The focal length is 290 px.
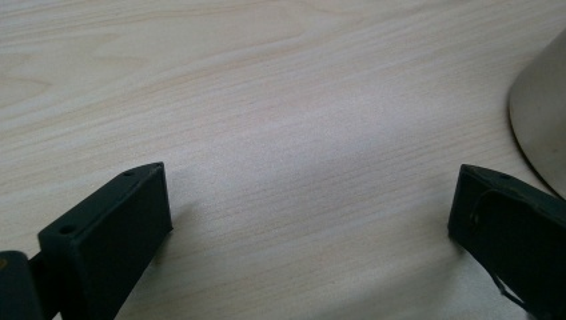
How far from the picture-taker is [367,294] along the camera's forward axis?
8.6cm

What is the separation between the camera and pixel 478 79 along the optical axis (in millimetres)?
124

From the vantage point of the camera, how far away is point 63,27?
144mm

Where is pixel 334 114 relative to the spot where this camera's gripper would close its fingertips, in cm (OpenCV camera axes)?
(1.1, -2.6, 0.3)

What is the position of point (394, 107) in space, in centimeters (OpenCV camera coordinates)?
(4.5, -2.2, 11.8)

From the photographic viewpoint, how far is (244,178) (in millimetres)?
105

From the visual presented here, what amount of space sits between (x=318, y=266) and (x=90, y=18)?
163mm

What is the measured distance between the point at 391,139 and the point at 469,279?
0.172 ft

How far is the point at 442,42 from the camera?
135 millimetres

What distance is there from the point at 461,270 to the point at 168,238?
0.09 metres

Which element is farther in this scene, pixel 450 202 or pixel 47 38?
pixel 47 38

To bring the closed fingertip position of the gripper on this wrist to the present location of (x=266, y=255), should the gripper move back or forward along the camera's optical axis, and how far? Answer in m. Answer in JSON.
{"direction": "back", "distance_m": 0.021}

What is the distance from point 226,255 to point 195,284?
0.01 m

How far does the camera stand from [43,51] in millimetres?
136

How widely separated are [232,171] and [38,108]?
0.09m

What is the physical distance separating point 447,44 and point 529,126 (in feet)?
0.18

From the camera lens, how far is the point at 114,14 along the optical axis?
14.8 centimetres

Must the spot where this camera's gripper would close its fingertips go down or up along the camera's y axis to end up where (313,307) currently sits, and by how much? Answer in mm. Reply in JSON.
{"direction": "down", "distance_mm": 36}

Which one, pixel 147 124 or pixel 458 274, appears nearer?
pixel 458 274

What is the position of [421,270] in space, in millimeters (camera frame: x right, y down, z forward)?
(43, 34, 89)

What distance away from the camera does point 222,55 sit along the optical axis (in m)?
0.13

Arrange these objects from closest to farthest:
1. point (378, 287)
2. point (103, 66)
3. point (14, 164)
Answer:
point (378, 287) < point (14, 164) < point (103, 66)

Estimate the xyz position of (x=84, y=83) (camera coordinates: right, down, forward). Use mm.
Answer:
(-87, -34, 126)

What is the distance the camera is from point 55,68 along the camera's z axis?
0.13 m

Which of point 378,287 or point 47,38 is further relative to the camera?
point 47,38

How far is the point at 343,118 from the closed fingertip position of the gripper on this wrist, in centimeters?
2.8

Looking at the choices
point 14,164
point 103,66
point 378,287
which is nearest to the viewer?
point 378,287
